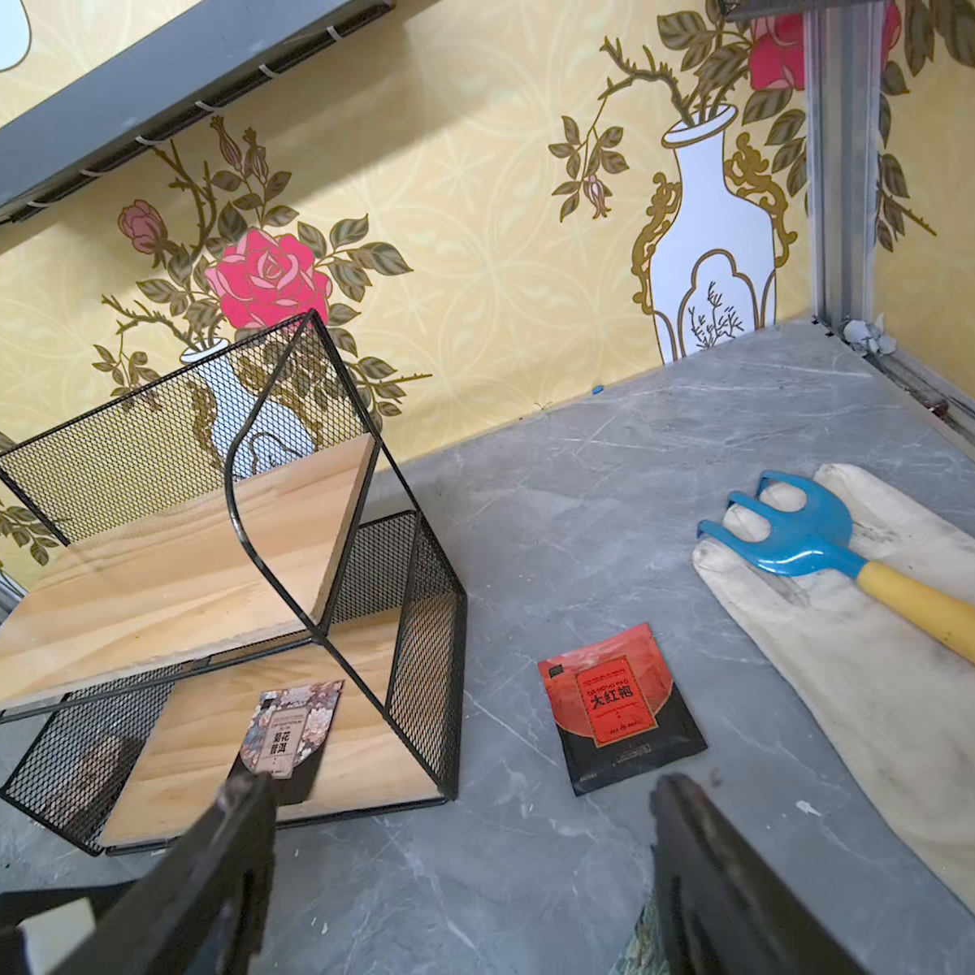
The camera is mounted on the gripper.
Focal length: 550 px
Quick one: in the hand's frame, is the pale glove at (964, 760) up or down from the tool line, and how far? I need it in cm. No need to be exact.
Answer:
The up/down move of the end effector in its own frame that lines it up with the pale glove at (964, 760) is 13 cm down.
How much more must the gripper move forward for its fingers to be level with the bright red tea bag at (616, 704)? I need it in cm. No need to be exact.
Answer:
Roughly 19 cm ahead of the tips.
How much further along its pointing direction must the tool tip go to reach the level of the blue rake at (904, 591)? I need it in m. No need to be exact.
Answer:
0.19 m more.
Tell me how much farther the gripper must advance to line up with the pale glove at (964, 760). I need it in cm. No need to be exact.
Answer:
About 12 cm, forward only.
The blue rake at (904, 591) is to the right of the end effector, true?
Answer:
Yep
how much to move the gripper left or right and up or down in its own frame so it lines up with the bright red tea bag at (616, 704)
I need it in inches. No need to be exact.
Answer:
The gripper should go 4 in right and 7 in down.
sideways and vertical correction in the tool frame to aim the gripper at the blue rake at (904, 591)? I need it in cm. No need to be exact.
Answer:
To center the blue rake at (904, 591) on the tool axis, the gripper moves 25 cm right and 9 cm down.
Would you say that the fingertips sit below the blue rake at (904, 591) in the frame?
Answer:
Yep.
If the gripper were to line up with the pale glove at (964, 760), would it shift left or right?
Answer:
Should be right.
